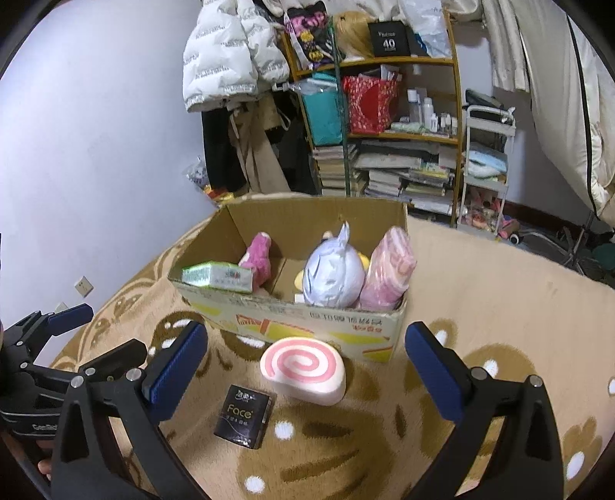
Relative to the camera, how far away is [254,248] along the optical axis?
31.5 cm

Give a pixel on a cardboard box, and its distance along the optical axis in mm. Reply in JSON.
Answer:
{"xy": [308, 319], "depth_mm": 193}

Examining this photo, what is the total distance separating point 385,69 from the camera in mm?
652

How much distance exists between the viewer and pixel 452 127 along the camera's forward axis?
0.70 m

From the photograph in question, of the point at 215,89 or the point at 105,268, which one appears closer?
the point at 215,89

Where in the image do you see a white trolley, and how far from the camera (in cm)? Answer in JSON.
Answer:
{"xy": [486, 162], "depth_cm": 65.3}

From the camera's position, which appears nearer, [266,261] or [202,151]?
[266,261]

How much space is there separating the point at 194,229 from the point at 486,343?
650 millimetres

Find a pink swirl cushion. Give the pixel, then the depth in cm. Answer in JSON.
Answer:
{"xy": [304, 365], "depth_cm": 19.4}

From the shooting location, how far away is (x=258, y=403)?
0.20 metres

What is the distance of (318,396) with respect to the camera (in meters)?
0.18

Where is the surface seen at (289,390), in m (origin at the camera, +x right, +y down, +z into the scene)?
(-0.016, 0.126, 0.195)

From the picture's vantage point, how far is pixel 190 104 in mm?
679

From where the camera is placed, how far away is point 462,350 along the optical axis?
0.21 meters

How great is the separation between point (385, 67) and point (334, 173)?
1.786 feet

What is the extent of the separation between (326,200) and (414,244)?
0.18 m

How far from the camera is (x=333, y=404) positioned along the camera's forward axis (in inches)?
7.96

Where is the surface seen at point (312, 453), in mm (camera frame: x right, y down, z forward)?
(6, 192, 170)

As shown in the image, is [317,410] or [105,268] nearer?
[317,410]

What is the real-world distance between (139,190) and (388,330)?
1.28 m
